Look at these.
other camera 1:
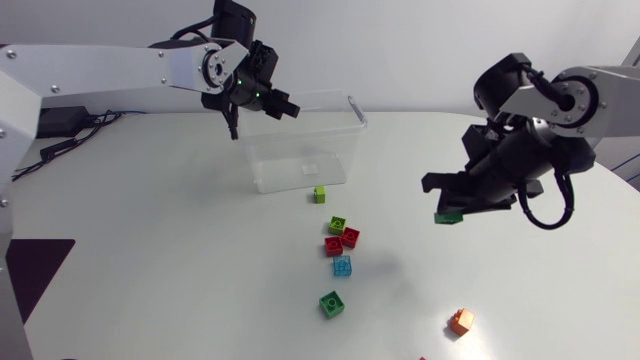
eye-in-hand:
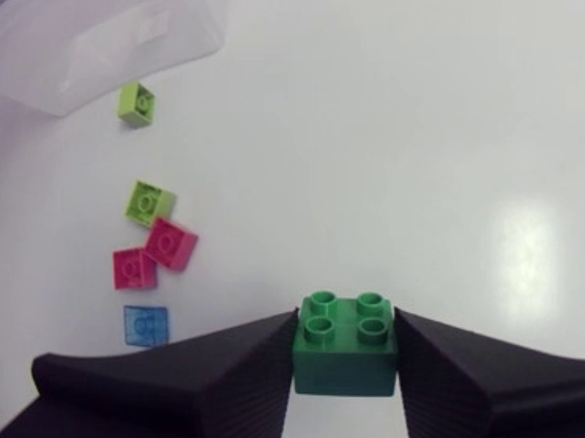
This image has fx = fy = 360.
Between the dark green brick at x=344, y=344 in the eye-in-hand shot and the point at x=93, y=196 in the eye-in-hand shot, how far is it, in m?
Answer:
Roughly 0.311 metres.
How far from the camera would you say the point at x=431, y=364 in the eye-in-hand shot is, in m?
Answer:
0.063 metres from the camera.
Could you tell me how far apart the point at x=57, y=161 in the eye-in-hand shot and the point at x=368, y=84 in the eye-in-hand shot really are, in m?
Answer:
Just about 0.339 metres.
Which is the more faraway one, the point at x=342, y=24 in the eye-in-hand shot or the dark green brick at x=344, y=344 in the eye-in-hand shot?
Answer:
The point at x=342, y=24 in the eye-in-hand shot is more distant.
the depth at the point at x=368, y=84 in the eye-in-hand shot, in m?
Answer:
About 0.268 metres from the camera.
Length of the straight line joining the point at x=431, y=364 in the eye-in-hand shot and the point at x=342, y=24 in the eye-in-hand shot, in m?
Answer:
Around 0.301 metres.
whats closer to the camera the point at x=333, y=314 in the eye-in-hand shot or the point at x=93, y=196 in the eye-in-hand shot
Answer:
I'd say the point at x=333, y=314 in the eye-in-hand shot.
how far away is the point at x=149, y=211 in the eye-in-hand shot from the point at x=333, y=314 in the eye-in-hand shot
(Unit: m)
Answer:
0.212 metres
